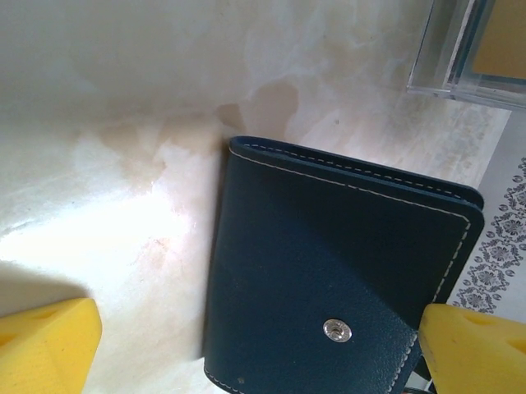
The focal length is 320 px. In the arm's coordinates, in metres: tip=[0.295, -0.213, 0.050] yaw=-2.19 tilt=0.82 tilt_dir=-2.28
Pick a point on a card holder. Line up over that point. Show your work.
Card holder: pixel (329, 271)
Where the gripper would land: (185, 260)
Error right in the image ≈ 0.023 m
Error up in the image ≈ 0.007 m, ignoring height (the point only appears below the landing spot because of the viewpoint)
Image right, in the arm's axes = (cos(yaw), sin(yaw)) = (cos(-2.19), sin(-2.19)) = (-0.580, -0.814)
Image up, in the arm's axes = (-sin(yaw), cos(yaw)) = (0.814, -0.580)
Move = error right × image right + error up × image up = 0.023 × (-0.580, -0.814) + 0.007 × (0.814, -0.580) = (-0.008, -0.023) m
New position = tip + move = (0.295, -0.213) + (-0.008, -0.023) = (0.287, -0.236) m
Length of the move = √((-0.008)² + (-0.023)²) = 0.024 m
Already lined up (within 0.02 m)? 0.024 ≥ 0.02, so no
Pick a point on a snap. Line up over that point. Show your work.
Snap: pixel (337, 330)
Where the gripper would land: (185, 260)
Error right in the image ≈ 0.023 m
Error up in the image ≈ -0.015 m
Image right, in the arm's axes = (cos(yaw), sin(yaw)) = (cos(-2.19), sin(-2.19)) = (-0.580, -0.814)
Image up, in the arm's axes = (-sin(yaw), cos(yaw)) = (0.814, -0.580)
Move = error right × image right + error up × image up = 0.023 × (-0.580, -0.814) + (-0.015) × (0.814, -0.580) = (-0.026, -0.010) m
New position = tip + move = (0.295, -0.213) + (-0.026, -0.010) = (0.269, -0.223) m
Length of the move = √((-0.026)² + (-0.010)²) = 0.028 m
Already lined up (within 0.02 m)? 0.028 ≥ 0.02, so no
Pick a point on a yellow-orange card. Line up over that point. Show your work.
Yellow-orange card: pixel (500, 41)
Where the gripper would land: (185, 260)
Error right in the image ≈ 0.162 m
Error up in the image ≈ 0.067 m
Image right, in the arm's axes = (cos(yaw), sin(yaw)) = (cos(-2.19), sin(-2.19)) = (-0.580, -0.814)
Image up, in the arm's axes = (-sin(yaw), cos(yaw)) = (0.814, -0.580)
Move = error right × image right + error up × image up = 0.162 × (-0.580, -0.814) + 0.067 × (0.814, -0.580) = (-0.039, -0.171) m
New position = tip + move = (0.295, -0.213) + (-0.039, -0.171) = (0.256, -0.384) m
Length of the move = √((-0.039)² + (-0.171)²) = 0.175 m
Already lined up (within 0.02 m)? 0.175 ≥ 0.02, so no
